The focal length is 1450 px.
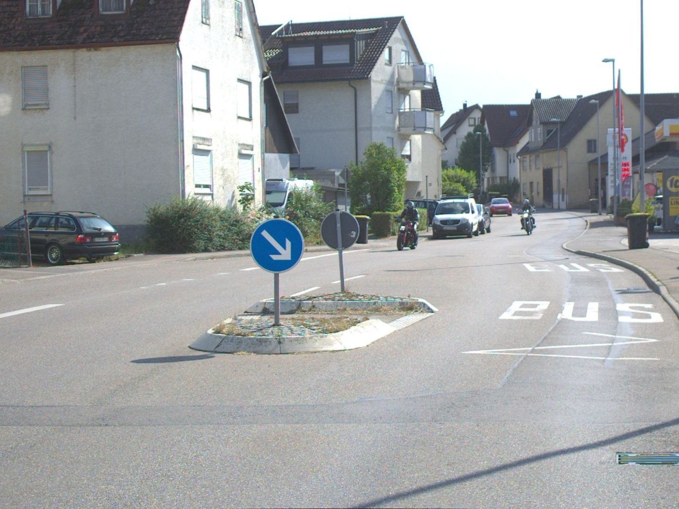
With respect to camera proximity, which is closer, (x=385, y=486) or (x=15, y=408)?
(x=385, y=486)

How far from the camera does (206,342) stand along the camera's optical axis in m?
16.8

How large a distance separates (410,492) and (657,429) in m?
3.06

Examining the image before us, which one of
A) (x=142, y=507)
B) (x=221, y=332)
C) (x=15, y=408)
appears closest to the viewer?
(x=142, y=507)

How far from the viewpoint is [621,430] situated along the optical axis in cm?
1039

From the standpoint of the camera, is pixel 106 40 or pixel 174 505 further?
pixel 106 40

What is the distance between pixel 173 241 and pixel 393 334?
27.7 meters

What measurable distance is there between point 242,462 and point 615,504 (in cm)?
243

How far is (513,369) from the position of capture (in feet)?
46.1

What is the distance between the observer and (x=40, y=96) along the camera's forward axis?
156 ft

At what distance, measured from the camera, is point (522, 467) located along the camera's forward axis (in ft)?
29.0

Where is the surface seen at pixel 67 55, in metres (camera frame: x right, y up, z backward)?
(-8.83, 6.40, -47.16)

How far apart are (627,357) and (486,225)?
50.2 metres

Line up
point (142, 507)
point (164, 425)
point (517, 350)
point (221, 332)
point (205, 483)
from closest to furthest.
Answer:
point (142, 507)
point (205, 483)
point (164, 425)
point (517, 350)
point (221, 332)

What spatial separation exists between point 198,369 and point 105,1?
35.7m

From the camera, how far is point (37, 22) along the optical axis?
47.8 meters

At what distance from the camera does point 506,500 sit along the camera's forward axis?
7.86 metres

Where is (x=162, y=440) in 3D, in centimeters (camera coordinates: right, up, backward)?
(-121, -126, -992)

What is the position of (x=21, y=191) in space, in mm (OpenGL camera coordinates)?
(-10429, 2056, -47681)

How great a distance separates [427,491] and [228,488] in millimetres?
1117

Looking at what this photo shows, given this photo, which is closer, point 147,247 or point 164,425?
point 164,425

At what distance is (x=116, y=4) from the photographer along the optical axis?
4739 cm

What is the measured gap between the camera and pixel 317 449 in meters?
9.51
